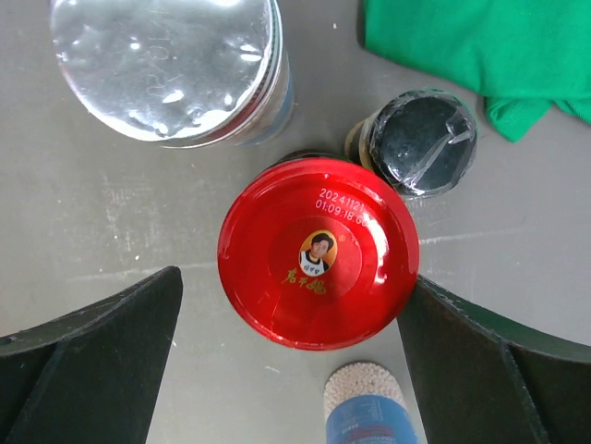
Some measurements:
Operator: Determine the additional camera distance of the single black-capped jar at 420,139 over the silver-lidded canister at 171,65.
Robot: About 1.7 inches.
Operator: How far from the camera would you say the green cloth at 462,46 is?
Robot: About 8.2 inches.
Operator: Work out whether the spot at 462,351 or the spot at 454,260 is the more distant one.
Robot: The spot at 454,260.
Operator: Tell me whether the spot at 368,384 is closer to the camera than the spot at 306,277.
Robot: No.
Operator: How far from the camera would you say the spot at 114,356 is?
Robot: About 3.7 inches.
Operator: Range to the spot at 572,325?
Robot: About 10.3 inches.
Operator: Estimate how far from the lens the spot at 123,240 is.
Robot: About 10.2 inches.
